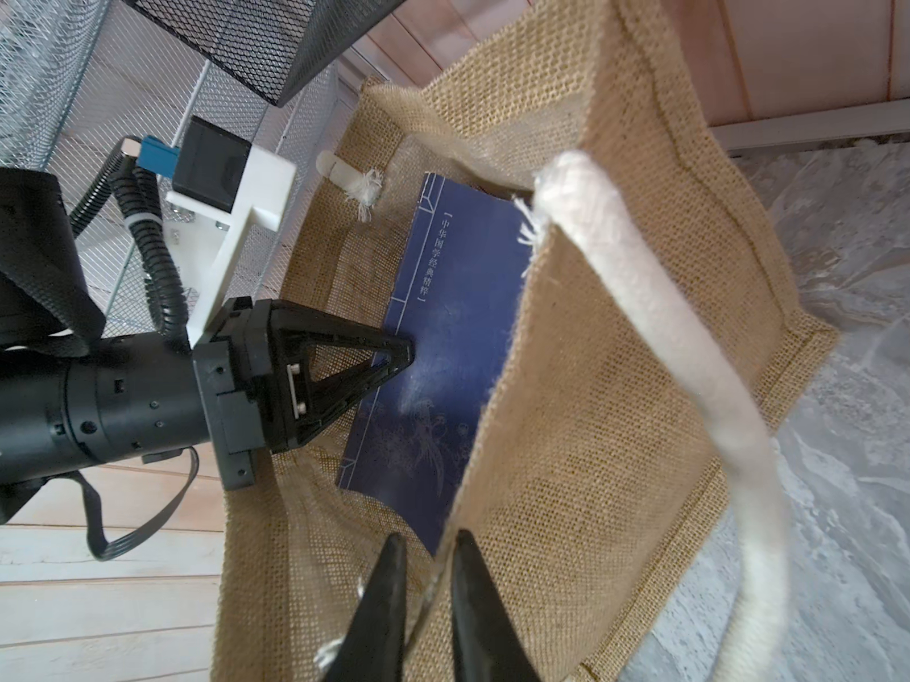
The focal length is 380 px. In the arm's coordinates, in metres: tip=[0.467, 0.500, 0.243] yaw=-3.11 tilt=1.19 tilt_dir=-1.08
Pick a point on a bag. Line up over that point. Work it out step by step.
Bag: at (592, 500)
Where the gripper would land: (715, 569)
Gap right in the picture: about -0.002 m
Gap up in the picture: about 0.021 m
Picture right, in the arm's axes = (cos(yaw), sin(yaw)) = (cos(-3.11), sin(-3.11)) = (-1.000, -0.032)
Picture up, in the arm's axes = (-sin(yaw), cos(yaw)) = (0.032, -1.000)
Move = gap right * picture right + gap up * picture up = -0.002 * (-1.000, -0.032) + 0.021 * (0.032, -1.000) = (0.003, -0.021) m
Target = tip + move = (0.467, 0.500) + (0.003, -0.021) = (0.470, 0.479) m
Length of the move = sqrt(0.003^2 + (-0.021)^2) = 0.021 m
Already lined up (within 0.02 m)? 0.021 >= 0.02, so no
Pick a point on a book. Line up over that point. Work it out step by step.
Book: at (451, 308)
Where the gripper would land: (715, 569)
Gap right in the picture: about -0.037 m
Gap up in the picture: about 0.106 m
Picture right, in the arm's axes = (cos(yaw), sin(yaw)) = (cos(-3.11), sin(-3.11)) = (-1.000, -0.032)
Picture up, in the arm's axes = (-sin(yaw), cos(yaw)) = (0.032, -1.000)
Move = gap right * picture right + gap up * picture up = -0.037 * (-1.000, -0.032) + 0.106 * (0.032, -1.000) = (0.040, -0.105) m
Target = tip + move = (0.467, 0.500) + (0.040, -0.105) = (0.507, 0.395) m
Length of the move = sqrt(0.040^2 + (-0.105)^2) = 0.112 m
Already lined up (within 0.02 m)? 0.112 >= 0.02, so no
